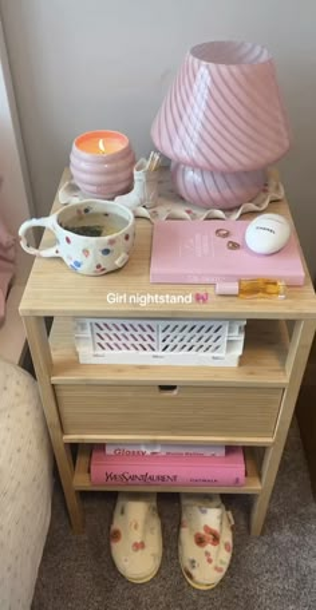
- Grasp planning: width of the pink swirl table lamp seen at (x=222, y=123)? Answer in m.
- Around 0.2 meters, I'd say.
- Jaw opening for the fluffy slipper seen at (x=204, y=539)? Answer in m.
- Just about 0.1 meters.
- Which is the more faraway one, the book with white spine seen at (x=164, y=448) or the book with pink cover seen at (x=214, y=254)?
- My answer is the book with white spine.
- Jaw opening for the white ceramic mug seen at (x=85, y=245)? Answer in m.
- I'd put it at 0.1 meters.
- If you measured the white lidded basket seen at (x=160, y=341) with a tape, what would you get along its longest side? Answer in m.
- Probably 0.3 meters.
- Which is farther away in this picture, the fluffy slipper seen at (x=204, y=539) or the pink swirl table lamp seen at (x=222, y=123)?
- I think the fluffy slipper.
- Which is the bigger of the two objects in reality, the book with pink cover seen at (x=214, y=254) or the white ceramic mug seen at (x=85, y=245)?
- Going with the book with pink cover.
